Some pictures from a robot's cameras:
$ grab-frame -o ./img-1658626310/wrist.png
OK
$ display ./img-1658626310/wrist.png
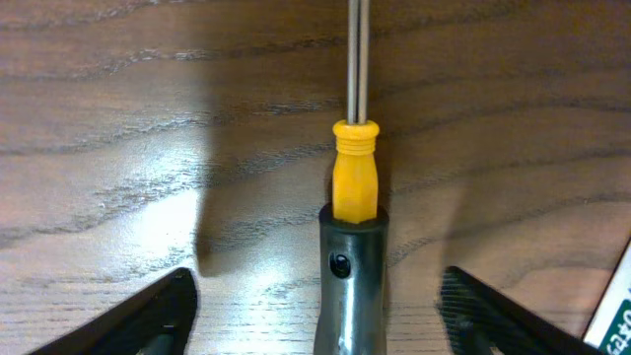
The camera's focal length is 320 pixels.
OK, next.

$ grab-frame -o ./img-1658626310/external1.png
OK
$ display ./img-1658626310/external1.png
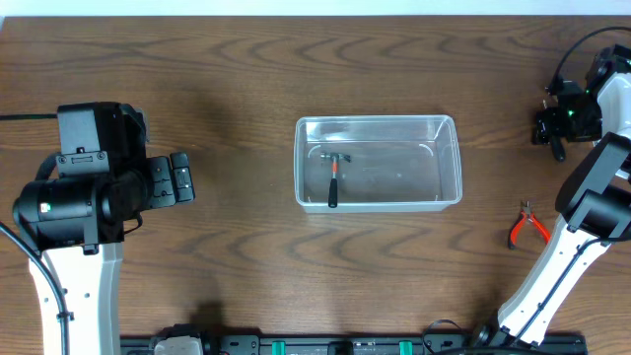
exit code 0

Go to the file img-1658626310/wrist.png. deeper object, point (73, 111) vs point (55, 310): point (55, 310)
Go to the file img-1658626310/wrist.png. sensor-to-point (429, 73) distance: 7.8 centimetres
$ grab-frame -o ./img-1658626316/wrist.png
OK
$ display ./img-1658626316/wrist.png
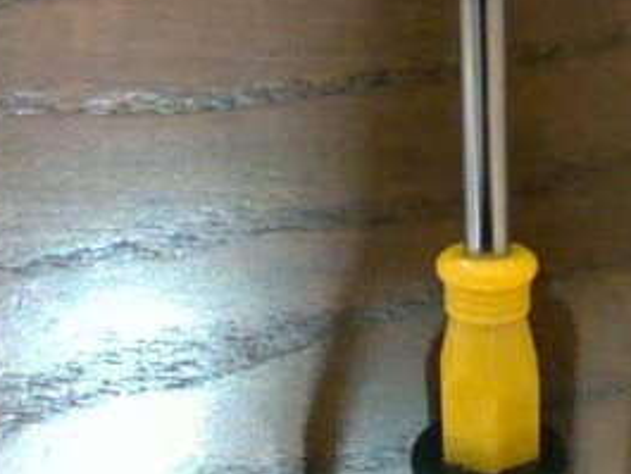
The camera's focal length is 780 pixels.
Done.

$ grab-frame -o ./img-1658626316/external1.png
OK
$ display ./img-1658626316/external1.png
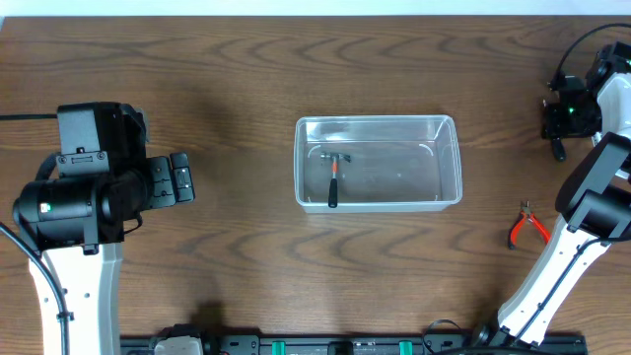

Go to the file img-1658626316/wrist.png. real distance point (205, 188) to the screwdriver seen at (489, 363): 3.7 centimetres
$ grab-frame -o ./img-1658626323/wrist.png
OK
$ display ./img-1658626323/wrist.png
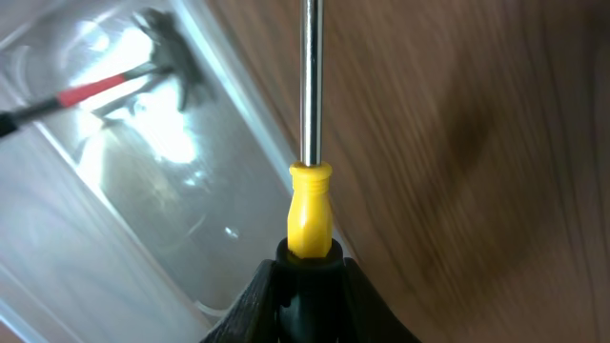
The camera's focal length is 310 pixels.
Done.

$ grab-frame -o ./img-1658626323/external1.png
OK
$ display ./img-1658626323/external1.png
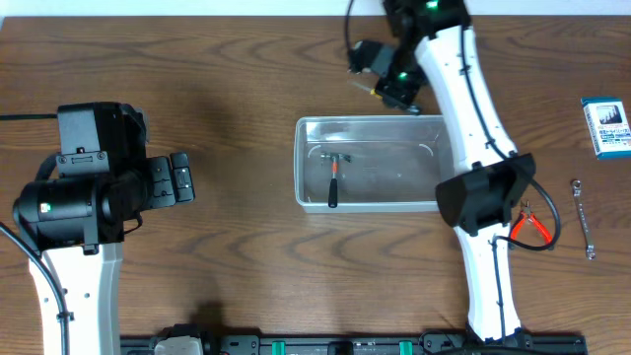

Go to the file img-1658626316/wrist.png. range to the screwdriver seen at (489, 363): 7.9 centimetres
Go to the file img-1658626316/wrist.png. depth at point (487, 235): 8.0 centimetres
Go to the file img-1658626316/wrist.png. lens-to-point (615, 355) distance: 9.0 centimetres
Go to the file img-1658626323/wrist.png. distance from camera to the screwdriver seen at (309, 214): 8.3 centimetres
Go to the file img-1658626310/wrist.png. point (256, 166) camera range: 8.8 centimetres
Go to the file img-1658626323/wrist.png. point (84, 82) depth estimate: 22.7 centimetres
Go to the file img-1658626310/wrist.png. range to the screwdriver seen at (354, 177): 7.5 centimetres
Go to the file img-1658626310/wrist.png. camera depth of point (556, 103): 8.0 centimetres
